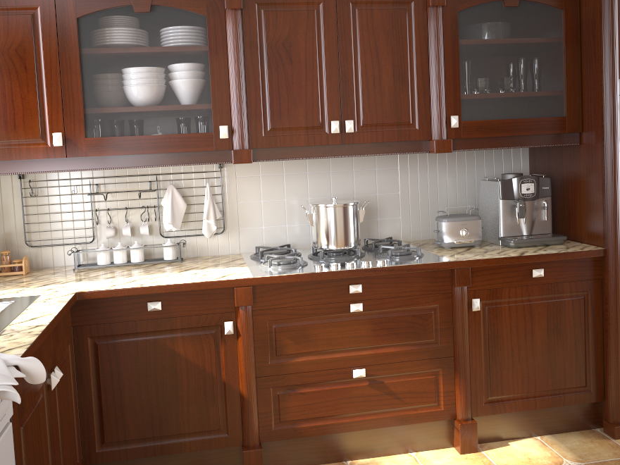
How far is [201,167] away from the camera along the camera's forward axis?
2.94m

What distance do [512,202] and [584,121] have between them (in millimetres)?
469

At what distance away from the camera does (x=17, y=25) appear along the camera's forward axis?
7.53ft

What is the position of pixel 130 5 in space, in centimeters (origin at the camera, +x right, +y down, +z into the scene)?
(-70, -89, 236)

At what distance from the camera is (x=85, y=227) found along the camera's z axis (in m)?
2.87

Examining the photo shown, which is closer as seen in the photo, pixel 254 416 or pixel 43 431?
pixel 43 431

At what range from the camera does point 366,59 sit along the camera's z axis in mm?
2559

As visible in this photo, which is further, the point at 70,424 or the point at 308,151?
the point at 308,151

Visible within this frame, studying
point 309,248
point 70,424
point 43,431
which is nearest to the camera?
point 43,431

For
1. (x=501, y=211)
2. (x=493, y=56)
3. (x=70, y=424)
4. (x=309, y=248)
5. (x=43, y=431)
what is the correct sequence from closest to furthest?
(x=43, y=431)
(x=70, y=424)
(x=493, y=56)
(x=501, y=211)
(x=309, y=248)

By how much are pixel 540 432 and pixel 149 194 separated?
2.05 metres

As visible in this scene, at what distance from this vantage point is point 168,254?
2.83 m

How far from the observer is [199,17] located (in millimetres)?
2418

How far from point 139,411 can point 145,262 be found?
26.3 inches

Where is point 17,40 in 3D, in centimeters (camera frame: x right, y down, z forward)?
(-111, -73, 230)

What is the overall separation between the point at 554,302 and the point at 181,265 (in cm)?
162

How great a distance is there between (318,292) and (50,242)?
4.24 ft

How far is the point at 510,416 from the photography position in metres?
2.76

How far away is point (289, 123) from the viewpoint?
2532mm

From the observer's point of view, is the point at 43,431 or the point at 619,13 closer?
the point at 43,431

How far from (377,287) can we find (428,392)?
0.50m

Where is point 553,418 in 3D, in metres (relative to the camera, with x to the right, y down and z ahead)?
(1.06, 0.81, 2.80)

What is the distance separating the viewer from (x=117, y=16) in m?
2.36
